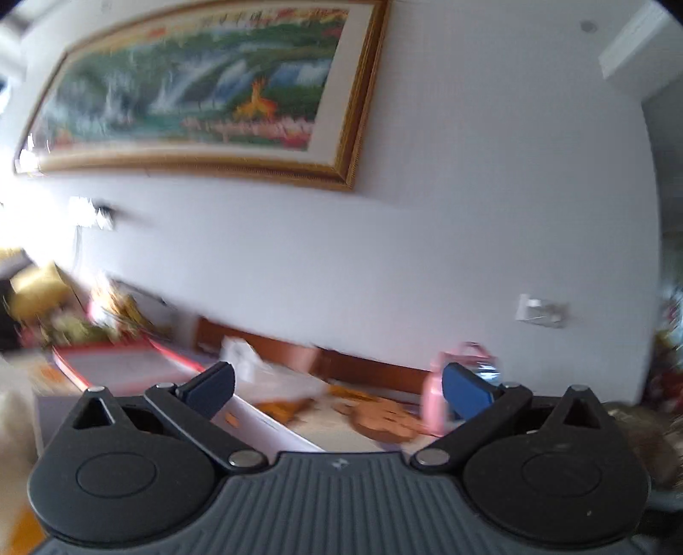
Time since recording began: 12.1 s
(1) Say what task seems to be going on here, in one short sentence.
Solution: It isn't clear what the task is, as the gripper's jaws are apart with nothing visibly held between them.
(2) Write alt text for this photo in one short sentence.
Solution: A black gripper with blue pads faces a cluttered room with a large framed landscape picture on a pale wall.
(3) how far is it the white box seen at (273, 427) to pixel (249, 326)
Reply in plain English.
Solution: Going straight from the white box seen at (273, 427) to pixel (249, 326) covers 618 mm.
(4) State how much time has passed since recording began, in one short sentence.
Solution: 12.1 seconds have passed since recording began.
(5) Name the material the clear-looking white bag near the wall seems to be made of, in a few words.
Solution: thin plastic
